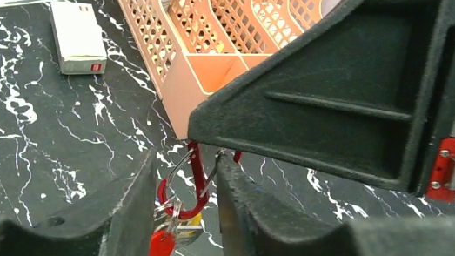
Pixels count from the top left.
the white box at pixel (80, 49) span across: 59 mm.
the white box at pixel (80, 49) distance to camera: 423 mm.
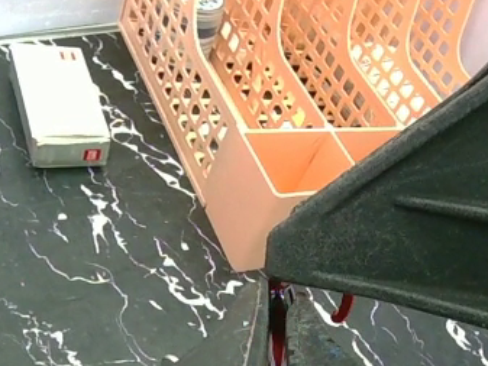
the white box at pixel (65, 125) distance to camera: 414 mm.
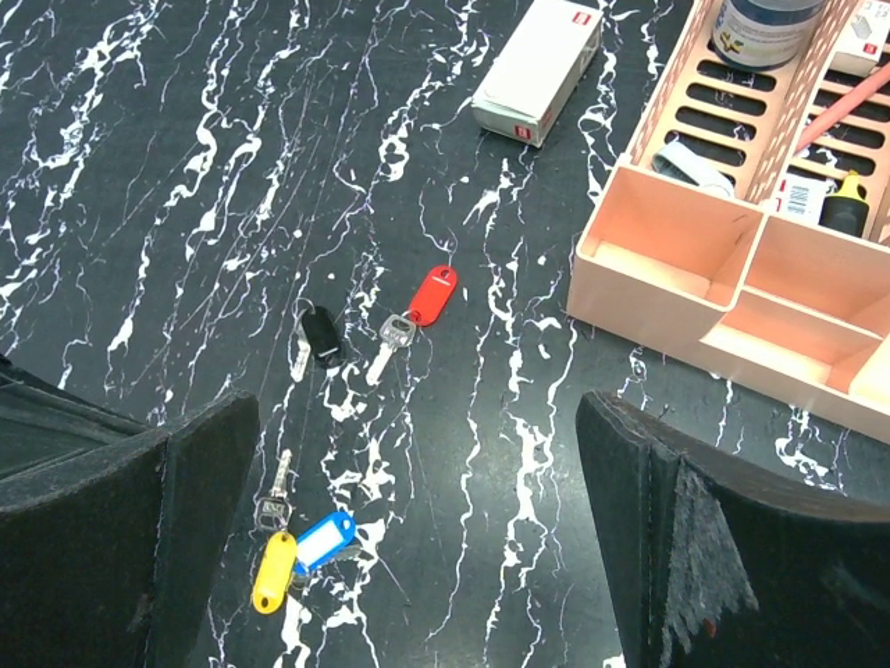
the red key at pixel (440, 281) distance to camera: 392 mm.
